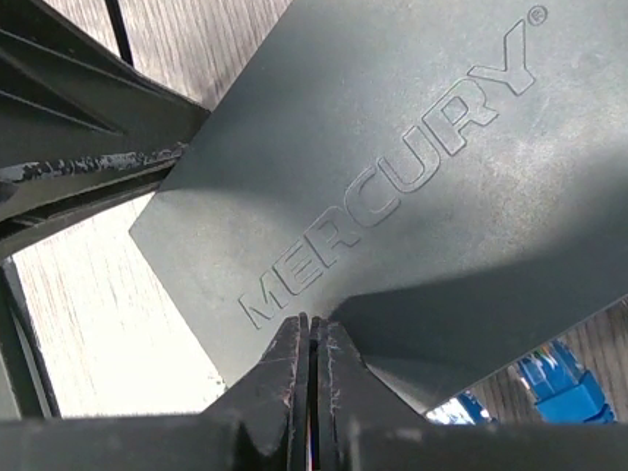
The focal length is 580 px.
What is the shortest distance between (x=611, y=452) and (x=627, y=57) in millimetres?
87

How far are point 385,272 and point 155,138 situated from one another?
0.080 meters

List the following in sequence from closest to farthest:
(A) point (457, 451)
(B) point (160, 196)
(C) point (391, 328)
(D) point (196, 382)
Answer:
(A) point (457, 451) → (C) point (391, 328) → (B) point (160, 196) → (D) point (196, 382)

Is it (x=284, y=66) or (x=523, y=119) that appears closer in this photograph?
(x=523, y=119)

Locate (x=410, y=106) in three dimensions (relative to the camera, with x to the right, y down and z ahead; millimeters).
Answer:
(21, -28, 125)

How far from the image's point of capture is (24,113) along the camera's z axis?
14.8 centimetres

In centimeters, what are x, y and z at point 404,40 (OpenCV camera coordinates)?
(1.9, -4.1, 12.3)

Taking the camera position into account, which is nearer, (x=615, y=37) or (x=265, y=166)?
(x=615, y=37)

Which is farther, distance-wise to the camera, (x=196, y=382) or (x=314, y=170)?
(x=196, y=382)

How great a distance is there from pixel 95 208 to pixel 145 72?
6.5cm

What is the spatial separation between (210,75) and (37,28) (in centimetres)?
5.3

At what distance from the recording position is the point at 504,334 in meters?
0.119

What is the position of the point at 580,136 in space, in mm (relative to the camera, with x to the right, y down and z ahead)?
(49, -18, 105)

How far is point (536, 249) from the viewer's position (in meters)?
0.113

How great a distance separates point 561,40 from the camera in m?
0.105

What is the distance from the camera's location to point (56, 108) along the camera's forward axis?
6.02 inches

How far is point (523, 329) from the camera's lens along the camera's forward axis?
11.7 centimetres

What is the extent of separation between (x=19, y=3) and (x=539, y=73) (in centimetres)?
12.9

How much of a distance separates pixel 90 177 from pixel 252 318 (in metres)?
0.058

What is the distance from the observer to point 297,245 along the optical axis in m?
0.150

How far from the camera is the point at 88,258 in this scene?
24.9cm

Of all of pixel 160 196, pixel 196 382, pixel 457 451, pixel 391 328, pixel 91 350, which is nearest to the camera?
pixel 457 451

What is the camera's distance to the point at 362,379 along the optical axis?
0.099 meters
